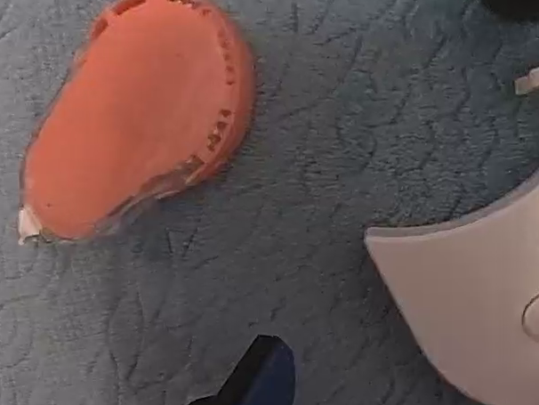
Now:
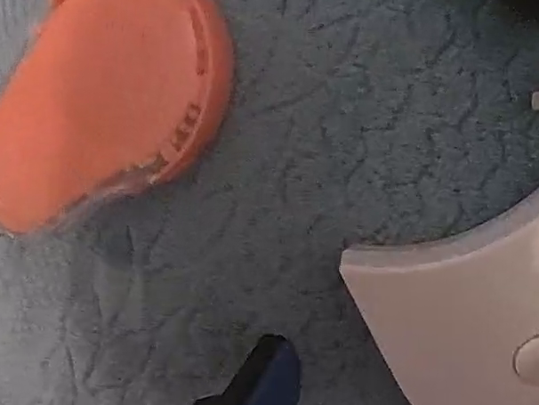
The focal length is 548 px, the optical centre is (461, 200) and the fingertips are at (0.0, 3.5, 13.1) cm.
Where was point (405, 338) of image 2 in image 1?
[425, 302]
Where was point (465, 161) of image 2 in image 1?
[463, 146]
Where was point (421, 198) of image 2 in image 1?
[427, 182]
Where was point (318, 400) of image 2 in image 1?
[343, 380]
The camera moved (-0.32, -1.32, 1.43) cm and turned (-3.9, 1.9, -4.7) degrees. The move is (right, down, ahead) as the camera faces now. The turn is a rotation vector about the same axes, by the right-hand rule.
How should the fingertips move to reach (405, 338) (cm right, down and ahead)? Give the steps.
Match in image 1: (425, 302)
Lens distortion: small
With the camera's turn undone = (425, 302) rotated by (3.9, -1.9, 4.7) degrees = (401, 260)
Parallax in y = 260 - 338 = -78 px
Pixels from centre = 260 - 200 = 60 px
Depth = (focal length * move down - pixels from centre * move ahead) / parallax = (548 * (-1.32) - 60 * 1.43) / (-78) = (-723.36 - 85.8) / (-78) = -809.16 / (-78) = 10.4 cm
Right of the camera = (x - centre x) * depth / focal length = (405 - 461) * 10.4 / 548 = -1.1 cm
Down from the camera = (y - centre y) * depth / focal length = (338 - 200) * 10.4 / 548 = 2.6 cm
Offset = (right, down, depth) - fingertips = (-1.1, 2.6, 10.4) - (0.0, 3.5, 13.1) = (-1.1, -0.9, -2.7) cm
Between the fingers? maybe
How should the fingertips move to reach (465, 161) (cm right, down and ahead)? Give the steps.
Match in image 1: (463, 146)
Lens distortion: small
With the camera's turn undone = (463, 146) rotated by (3.9, -1.9, 4.7) degrees = (451, 108)
Parallax in y = 108 - 161 = -53 px
Pixels from centre = 108 - 200 = -92 px
Depth = (focal length * move down - pixels from centre * move ahead) / parallax = (548 * (-1.32) - (-92) * 1.43) / (-53) = (-723.36 - (-131.56)) / (-53) = -591.8 / (-53) = 11.2 cm
Right of the camera = (x - centre x) * depth / focal length = (465 - 461) * 11.2 / 548 = 0.1 cm
Down from the camera = (y - centre y) * depth / focal length = (161 - 200) * 11.2 / 548 = -0.8 cm
Offset = (right, down, depth) - fingertips = (0.1, -0.8, 11.2) - (0.0, 3.5, 13.1) = (0.1, -4.3, -1.9) cm
Between the fingers? no
